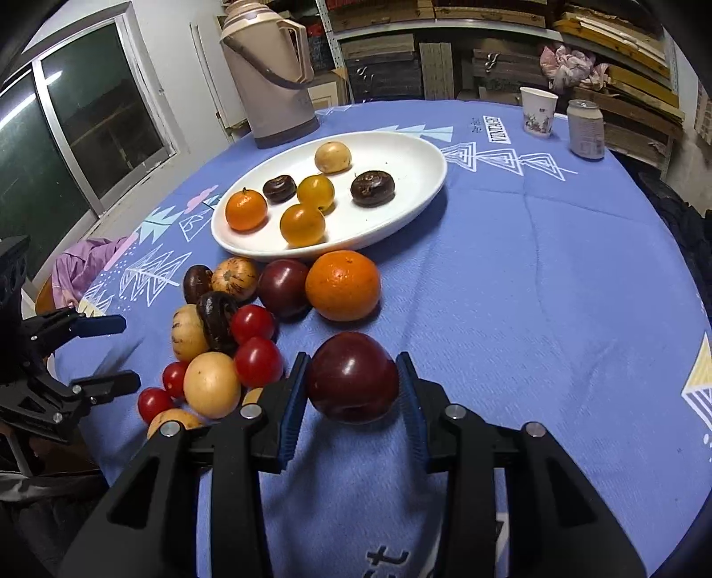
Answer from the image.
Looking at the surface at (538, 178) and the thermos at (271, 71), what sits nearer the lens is the surface at (538, 178).
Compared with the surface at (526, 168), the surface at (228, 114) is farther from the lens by 1030 millimeters.
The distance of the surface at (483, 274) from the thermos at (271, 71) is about 524 millimeters.
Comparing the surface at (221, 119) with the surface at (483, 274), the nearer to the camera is the surface at (483, 274).
